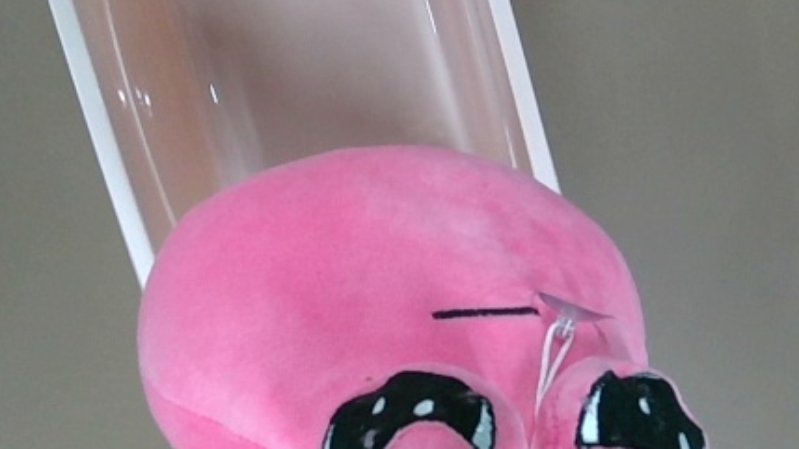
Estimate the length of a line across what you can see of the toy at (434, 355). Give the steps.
Actual span ≈ 16.7 cm
Edge pixels: (141, 332), (659, 373)
Span in the image = √((659 − 141)² + (373 − 332)²) = 520 px
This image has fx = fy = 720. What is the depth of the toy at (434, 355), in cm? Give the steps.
Depth = focal length × actual span / span in the image = 720 × 16.7 / 520 = 23.1 cm
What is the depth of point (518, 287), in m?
0.228
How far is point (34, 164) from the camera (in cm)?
51.9
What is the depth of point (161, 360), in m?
0.230
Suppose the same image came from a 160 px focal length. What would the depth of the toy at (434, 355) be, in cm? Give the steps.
Depth = focal length × actual span / span in the image = 160 × 16.7 / 520 = 5.1 cm
